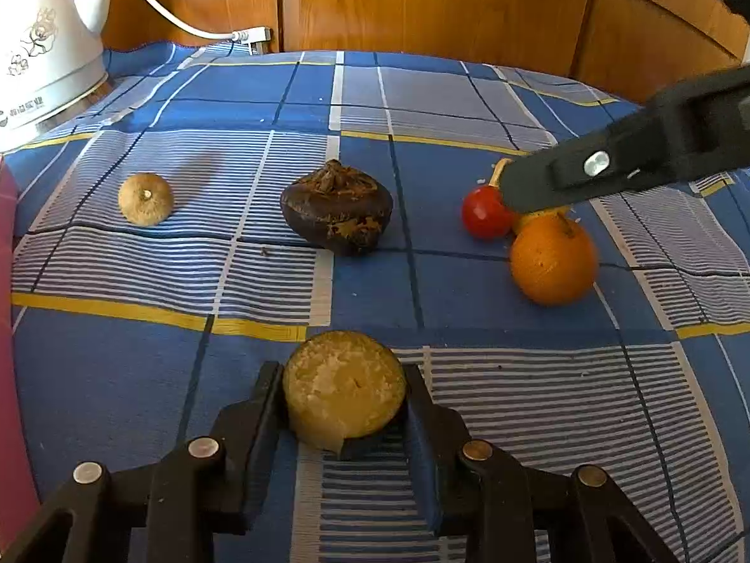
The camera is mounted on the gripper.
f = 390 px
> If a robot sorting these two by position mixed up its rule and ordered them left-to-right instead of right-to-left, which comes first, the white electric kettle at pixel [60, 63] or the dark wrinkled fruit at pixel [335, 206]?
the white electric kettle
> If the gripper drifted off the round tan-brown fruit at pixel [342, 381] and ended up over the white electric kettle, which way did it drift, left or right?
left
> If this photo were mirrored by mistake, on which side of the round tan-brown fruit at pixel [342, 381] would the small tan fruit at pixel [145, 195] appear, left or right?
right
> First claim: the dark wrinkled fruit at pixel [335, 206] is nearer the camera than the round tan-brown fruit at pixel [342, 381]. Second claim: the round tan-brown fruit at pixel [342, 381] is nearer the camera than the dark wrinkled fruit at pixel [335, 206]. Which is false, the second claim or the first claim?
the first claim
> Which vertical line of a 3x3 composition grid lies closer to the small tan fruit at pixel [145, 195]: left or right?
left
